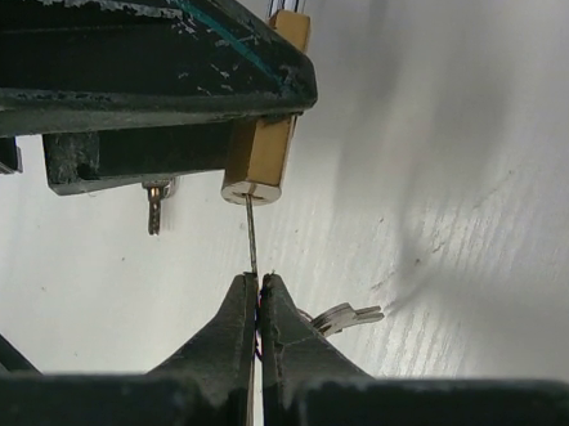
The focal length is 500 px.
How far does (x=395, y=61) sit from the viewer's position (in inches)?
7.43

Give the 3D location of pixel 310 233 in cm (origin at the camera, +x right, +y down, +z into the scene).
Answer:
(1.1, 0.9, 20.9)

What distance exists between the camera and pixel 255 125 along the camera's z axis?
0.12 metres

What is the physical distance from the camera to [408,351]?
0.595 feet

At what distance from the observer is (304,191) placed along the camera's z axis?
21.2 centimetres

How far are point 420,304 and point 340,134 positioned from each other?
73mm

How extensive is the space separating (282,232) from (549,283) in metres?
0.10

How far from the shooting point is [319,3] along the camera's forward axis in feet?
0.69

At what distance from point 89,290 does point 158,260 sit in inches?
2.83

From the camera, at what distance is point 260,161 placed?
125 mm

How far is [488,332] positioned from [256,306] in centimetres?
8.9

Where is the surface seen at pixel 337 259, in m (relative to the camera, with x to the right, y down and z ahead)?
(0.021, 0.018, 0.201)

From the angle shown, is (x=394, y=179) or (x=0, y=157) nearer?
(x=0, y=157)

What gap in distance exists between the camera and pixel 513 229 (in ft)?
0.53

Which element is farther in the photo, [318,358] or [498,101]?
[498,101]

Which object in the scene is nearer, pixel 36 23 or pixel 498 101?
pixel 36 23

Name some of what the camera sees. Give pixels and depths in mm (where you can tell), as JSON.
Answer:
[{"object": "lock", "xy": [264, 167], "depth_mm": 126}, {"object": "key", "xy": [251, 232]}]

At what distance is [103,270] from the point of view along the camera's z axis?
0.30m
